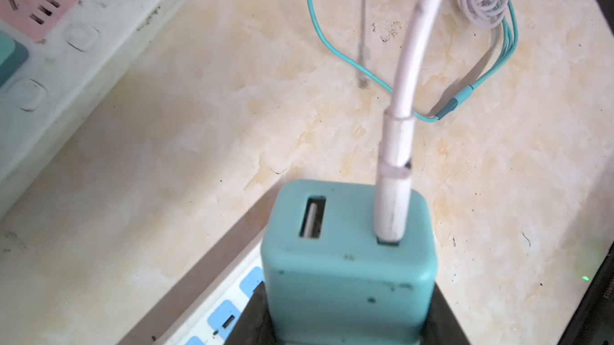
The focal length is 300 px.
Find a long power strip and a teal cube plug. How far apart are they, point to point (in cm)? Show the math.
Long power strip: at (88, 30), depth ≈ 18.3 cm
Teal cube plug: at (348, 288), depth ≈ 6.6 cm
Offset in the image plane ≈ 17.7 cm
Depth offset = 18.3 - 6.6 = 11.7 cm
Distance = √(offset in the image plane² + depth offset²) = √(17.7² + 11.7²) = 21.2 cm
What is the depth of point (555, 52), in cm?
31.9
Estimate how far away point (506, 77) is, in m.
0.298
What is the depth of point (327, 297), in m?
0.068
